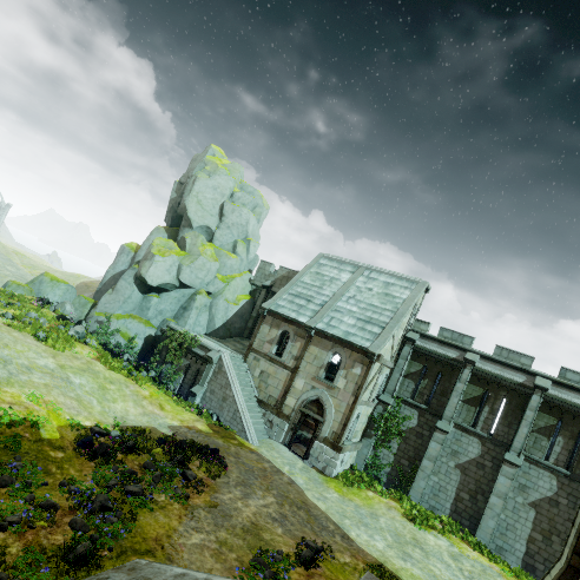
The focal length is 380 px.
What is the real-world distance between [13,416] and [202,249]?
20.2 m

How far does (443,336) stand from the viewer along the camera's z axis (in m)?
28.7

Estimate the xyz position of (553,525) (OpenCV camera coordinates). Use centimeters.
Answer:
(1357, 1220, 2002)

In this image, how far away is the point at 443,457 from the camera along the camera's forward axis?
909 inches

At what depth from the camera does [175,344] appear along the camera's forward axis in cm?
2572

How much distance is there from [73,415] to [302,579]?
10.5 m

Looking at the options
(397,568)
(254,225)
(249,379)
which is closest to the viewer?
(397,568)

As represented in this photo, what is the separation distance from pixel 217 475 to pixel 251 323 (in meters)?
17.6

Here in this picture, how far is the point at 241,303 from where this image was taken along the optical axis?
31299mm

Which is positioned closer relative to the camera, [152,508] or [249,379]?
[152,508]

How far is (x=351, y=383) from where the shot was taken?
2234 cm

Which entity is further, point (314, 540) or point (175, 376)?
point (175, 376)

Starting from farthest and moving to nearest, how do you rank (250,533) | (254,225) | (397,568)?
(254,225) > (397,568) > (250,533)

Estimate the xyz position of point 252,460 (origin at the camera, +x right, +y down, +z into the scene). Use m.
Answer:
(-1.92, 8.71, 18.90)

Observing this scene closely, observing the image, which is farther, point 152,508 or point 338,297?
point 338,297

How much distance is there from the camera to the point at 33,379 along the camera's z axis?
49.9 feet

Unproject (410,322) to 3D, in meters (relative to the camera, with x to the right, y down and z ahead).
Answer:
(8.26, 2.28, 26.50)

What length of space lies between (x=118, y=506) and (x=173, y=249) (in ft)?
72.9

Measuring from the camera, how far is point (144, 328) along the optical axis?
28198 millimetres

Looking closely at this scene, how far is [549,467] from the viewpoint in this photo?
20.9m

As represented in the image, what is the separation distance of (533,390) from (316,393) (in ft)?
39.9

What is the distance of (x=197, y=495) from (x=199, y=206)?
25350mm

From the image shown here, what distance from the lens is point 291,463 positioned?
20934mm
